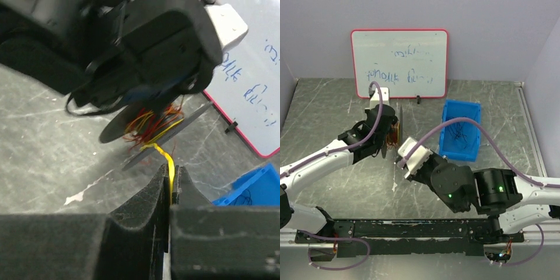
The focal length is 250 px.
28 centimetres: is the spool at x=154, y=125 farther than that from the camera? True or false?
true
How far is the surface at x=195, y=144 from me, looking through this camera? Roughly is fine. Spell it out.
sixty-four centimetres
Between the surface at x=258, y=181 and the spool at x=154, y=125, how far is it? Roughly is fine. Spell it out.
thirty-six centimetres
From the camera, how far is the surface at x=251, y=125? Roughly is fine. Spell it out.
sixty-five centimetres
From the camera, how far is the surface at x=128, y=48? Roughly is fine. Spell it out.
nineteen centimetres
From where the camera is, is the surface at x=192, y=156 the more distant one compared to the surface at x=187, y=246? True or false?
true
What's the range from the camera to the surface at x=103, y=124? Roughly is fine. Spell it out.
fifty-eight centimetres
